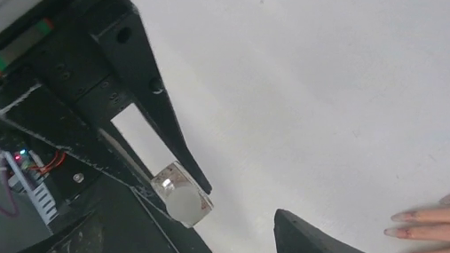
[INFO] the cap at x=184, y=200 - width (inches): 0.7
